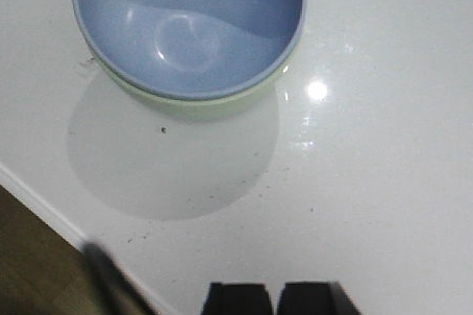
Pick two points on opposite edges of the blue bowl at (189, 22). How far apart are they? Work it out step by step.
Actual size ≈ 12.8 cm
Edge pixels: (78, 22), (301, 22)
Size in the image = 301 − 78 = 223 px
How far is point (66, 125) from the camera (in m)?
0.345
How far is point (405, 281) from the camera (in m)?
0.319
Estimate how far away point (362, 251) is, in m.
0.325
